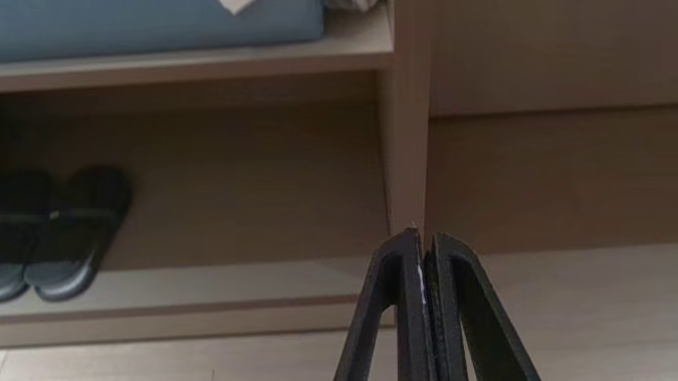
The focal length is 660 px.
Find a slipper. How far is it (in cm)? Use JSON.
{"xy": [93, 198], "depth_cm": 101.2}
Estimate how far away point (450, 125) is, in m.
1.288
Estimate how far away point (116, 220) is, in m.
1.003
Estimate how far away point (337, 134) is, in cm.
115.9
